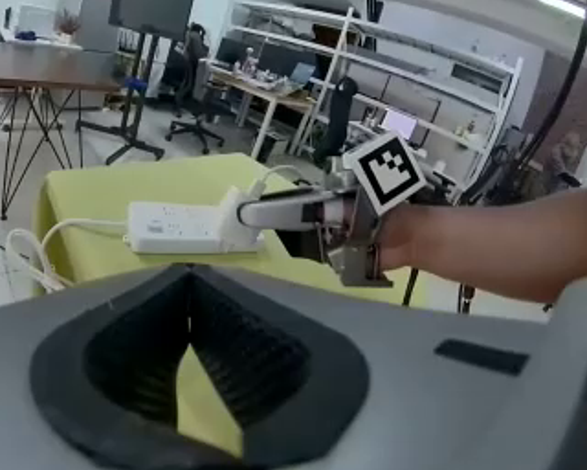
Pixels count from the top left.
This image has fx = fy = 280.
Question: With pixel (10, 122) as zero, what's the depth of pixel (98, 109) (cm)?
Answer: 97

Question: With pixel (162, 24) as zero, what's the depth of pixel (197, 32) (cm)?
Answer: 81

Question: With pixel (107, 213) as zero, what's the depth of pixel (224, 65) (cm)?
Answer: 280

Question: is pixel (252, 116) closer than 520 centimetres to the camera
Answer: yes

Question: Checking: how far is pixel (197, 32) from pixel (224, 65) (cm)?
Answer: 130

